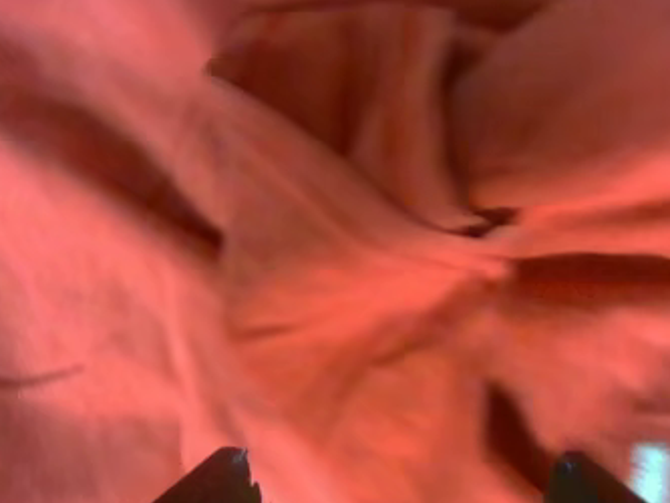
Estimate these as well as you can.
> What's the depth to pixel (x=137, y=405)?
Around 8.8 in.
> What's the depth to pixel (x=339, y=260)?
Around 6.2 in.
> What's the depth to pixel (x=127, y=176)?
Around 8.6 in.
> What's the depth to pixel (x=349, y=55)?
Around 7.0 in.
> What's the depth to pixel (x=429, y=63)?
Around 6.2 in.
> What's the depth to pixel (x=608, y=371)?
Around 6.4 in.
